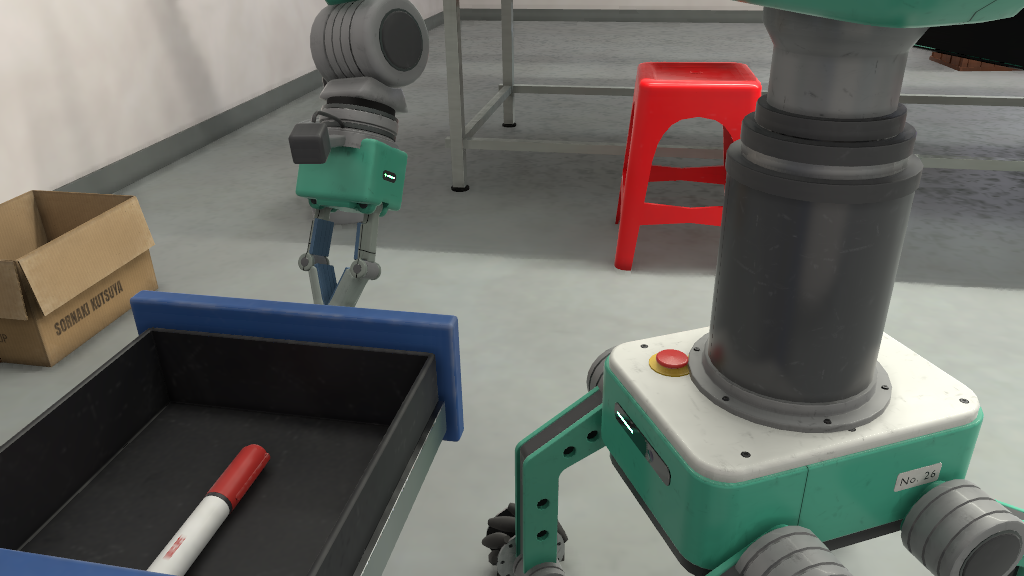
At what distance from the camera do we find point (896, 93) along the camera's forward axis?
2.058 feet

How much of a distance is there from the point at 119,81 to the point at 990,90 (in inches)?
147.97

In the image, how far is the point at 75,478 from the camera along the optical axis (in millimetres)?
473

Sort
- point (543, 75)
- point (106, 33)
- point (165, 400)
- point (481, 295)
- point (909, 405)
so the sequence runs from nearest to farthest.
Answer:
1. point (165, 400)
2. point (909, 405)
3. point (481, 295)
4. point (106, 33)
5. point (543, 75)

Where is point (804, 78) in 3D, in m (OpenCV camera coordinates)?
(0.236, -0.169, 0.623)

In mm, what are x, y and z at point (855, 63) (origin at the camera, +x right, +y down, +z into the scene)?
(268, -175, 601)

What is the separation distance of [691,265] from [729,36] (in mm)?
3810

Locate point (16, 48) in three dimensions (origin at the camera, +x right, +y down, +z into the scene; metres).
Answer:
(-1.378, -0.666, 2.145)

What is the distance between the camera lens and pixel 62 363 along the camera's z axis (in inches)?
62.78

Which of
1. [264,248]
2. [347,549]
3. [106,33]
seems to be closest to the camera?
[347,549]

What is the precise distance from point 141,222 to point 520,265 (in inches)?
35.90

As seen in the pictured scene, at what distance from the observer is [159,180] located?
266.2cm

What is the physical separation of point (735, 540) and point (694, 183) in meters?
1.977

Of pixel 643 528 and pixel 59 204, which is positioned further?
pixel 59 204

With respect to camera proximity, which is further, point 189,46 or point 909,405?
point 189,46

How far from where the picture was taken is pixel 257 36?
11.097ft

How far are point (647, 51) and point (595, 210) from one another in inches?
110.24

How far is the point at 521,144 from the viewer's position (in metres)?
2.407

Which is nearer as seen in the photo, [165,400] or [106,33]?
[165,400]

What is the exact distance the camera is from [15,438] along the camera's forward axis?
0.426 meters

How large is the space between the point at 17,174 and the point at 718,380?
2.179 meters

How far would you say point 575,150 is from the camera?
2.382 meters

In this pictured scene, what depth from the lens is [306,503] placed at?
1.519ft
